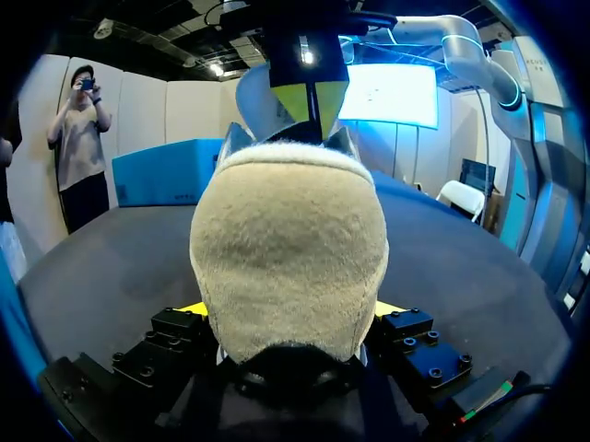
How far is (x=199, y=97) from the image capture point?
2000 mm

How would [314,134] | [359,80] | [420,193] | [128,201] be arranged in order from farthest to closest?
[359,80] → [420,193] → [128,201] → [314,134]

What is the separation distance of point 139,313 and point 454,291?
0.30 metres

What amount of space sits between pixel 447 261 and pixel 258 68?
0.28 meters

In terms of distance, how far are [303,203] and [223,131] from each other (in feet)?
9.53

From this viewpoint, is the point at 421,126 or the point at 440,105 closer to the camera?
the point at 421,126

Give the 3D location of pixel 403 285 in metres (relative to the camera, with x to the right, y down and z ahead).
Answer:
(0.108, 0.059, 0.163)

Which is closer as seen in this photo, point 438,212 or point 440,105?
point 438,212

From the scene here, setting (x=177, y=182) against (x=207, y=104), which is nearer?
(x=177, y=182)

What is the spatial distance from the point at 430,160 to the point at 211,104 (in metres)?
2.98

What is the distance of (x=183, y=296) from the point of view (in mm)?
145

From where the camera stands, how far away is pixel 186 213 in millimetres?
338

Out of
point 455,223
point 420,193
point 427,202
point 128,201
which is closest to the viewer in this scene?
point 455,223

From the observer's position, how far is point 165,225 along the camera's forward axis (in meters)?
0.28

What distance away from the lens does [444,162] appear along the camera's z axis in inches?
72.02

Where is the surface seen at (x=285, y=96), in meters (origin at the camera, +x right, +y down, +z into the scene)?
(-0.005, -0.072, 0.092)

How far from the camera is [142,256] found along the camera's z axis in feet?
0.64

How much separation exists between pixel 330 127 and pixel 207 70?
12.879 feet

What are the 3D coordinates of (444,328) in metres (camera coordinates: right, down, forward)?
(0.124, 0.085, 0.107)

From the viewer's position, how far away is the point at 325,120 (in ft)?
0.32

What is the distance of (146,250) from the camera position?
8.22 inches

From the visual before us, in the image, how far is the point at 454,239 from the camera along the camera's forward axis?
249 mm

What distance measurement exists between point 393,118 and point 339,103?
6.329 feet
